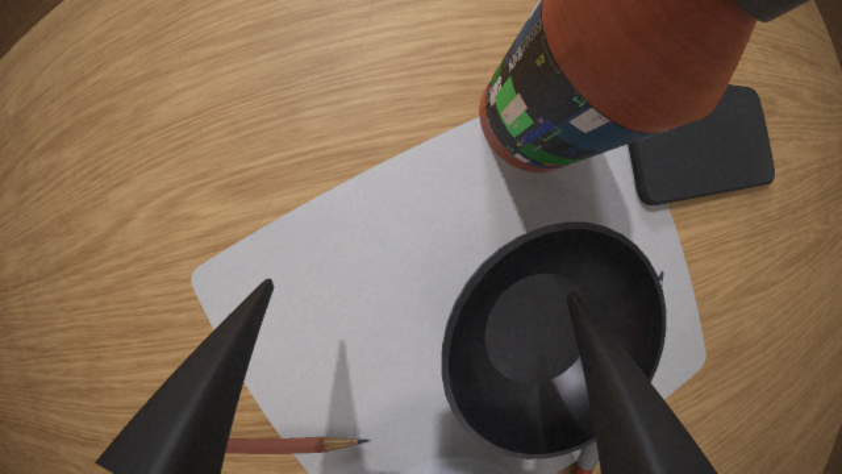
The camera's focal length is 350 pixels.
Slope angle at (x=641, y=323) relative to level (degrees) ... 67 deg
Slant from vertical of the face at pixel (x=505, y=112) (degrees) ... 0 deg
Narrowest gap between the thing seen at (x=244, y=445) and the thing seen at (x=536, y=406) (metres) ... 0.059 m
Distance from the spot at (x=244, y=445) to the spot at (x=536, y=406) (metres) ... 0.165 m
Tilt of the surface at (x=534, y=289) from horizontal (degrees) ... 1 deg
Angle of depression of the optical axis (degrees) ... 86 deg
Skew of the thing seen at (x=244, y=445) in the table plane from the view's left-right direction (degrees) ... 10 deg
